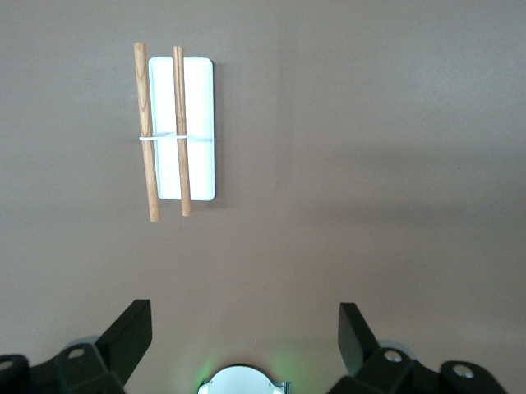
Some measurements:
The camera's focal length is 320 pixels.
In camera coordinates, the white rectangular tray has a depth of 52.1 centimeters.
